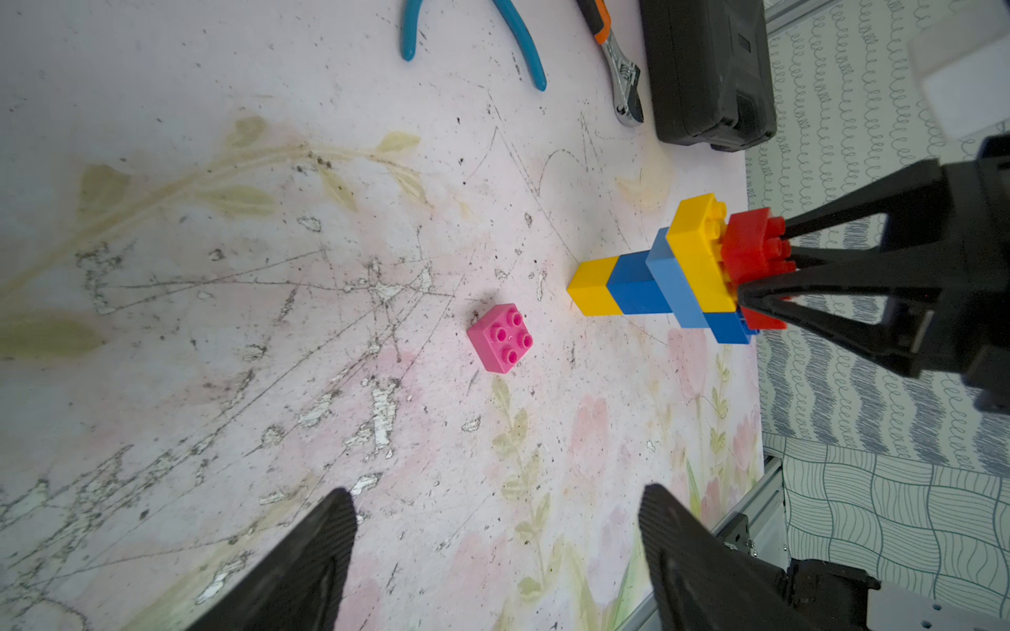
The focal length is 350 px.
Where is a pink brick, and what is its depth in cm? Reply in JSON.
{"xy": [500, 336], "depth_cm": 22.3}
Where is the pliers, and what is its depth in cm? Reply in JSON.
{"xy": [534, 73], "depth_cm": 27.4}
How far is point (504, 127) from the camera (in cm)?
26.1
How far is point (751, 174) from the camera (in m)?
0.67
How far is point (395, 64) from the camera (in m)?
0.21
